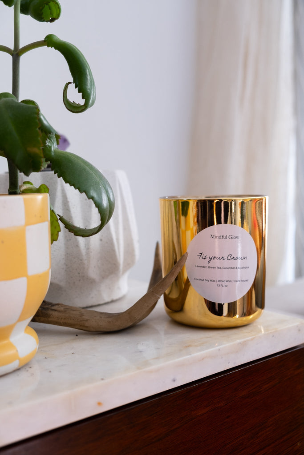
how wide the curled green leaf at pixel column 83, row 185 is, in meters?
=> 0.041 m.
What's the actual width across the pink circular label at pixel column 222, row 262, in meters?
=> 0.062 m.
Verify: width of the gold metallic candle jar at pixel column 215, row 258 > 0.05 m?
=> Yes.
